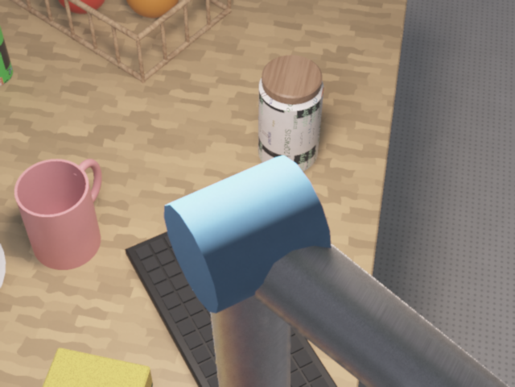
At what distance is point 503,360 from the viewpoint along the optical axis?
5.515 ft

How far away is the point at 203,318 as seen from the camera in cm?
100.1

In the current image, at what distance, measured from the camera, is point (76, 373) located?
93.3 centimetres

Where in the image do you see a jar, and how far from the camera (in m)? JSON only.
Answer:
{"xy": [290, 110], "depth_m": 1.049}

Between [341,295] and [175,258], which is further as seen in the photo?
[175,258]

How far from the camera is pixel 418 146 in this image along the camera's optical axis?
78.91 inches

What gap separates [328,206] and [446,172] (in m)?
0.903

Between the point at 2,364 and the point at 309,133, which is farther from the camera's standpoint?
the point at 309,133

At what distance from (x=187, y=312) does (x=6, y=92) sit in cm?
44.5

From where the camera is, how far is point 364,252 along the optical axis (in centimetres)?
107.7

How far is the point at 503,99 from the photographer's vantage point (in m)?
2.095

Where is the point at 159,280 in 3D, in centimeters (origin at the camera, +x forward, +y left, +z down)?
(103.0, 11.3, 10.1)

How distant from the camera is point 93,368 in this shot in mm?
936

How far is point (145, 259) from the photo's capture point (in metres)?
1.052

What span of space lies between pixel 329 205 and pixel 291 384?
257mm

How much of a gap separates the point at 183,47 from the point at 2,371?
20.98 inches

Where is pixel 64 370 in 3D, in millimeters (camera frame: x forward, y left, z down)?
(935, 202, 185)

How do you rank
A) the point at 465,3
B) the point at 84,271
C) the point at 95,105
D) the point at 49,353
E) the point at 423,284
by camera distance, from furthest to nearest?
the point at 465,3, the point at 423,284, the point at 95,105, the point at 84,271, the point at 49,353
